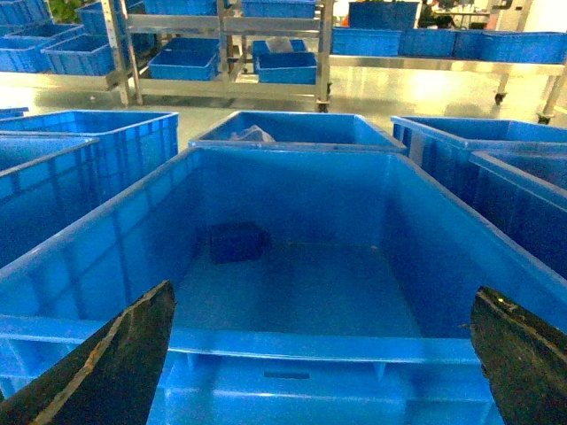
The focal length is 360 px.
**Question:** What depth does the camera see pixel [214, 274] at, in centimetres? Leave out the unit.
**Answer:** 49.8

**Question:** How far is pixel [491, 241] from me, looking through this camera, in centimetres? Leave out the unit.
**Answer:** 26.3

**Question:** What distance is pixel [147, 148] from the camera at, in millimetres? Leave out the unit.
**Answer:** 798

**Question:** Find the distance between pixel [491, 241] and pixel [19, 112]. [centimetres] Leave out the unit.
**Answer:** 115.0

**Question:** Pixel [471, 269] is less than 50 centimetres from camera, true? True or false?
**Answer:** true

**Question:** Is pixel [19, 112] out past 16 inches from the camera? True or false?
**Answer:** true

